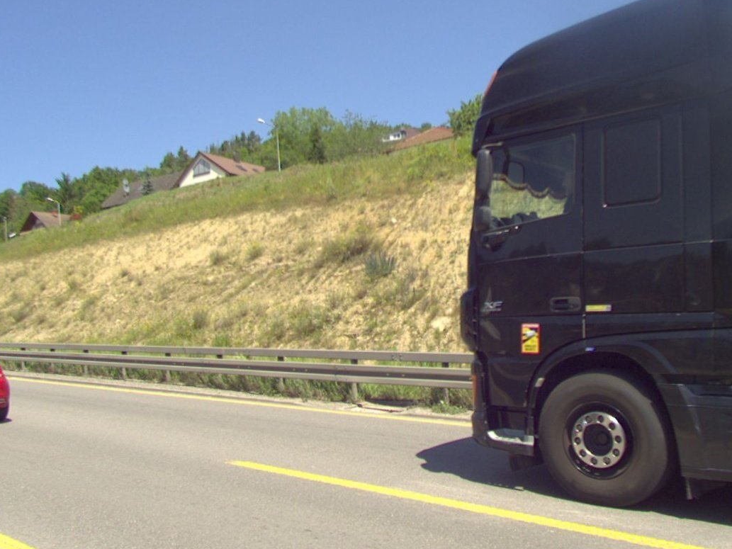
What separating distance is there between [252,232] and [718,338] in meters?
27.4

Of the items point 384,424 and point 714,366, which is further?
point 384,424

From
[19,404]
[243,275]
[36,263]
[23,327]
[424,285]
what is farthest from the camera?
[36,263]

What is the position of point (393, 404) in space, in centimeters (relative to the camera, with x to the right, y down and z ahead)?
(47, 222, 1232)

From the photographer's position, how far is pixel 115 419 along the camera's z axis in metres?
11.1

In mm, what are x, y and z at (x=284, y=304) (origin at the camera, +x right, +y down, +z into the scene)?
(-2597, 915, 22418)

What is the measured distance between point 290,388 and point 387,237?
11066 mm

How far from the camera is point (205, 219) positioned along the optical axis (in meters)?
36.8

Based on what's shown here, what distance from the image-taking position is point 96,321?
29.1 metres

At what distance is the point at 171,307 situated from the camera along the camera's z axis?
26.6 m

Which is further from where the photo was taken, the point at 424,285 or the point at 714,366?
the point at 424,285

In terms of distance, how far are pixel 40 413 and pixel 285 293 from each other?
1377cm

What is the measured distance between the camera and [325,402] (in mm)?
12623

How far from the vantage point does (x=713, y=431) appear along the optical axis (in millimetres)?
4927

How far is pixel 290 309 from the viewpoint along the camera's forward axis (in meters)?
21.4

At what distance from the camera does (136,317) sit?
90.0 ft

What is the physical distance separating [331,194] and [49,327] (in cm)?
1378

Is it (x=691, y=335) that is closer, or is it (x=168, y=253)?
(x=691, y=335)

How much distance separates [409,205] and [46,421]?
17.4 meters

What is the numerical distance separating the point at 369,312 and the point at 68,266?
2668cm

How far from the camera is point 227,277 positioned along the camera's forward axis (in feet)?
89.1

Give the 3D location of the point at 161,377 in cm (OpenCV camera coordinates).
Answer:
(-484, 238, 1661)

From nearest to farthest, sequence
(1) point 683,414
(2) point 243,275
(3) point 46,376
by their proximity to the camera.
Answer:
(1) point 683,414 → (3) point 46,376 → (2) point 243,275
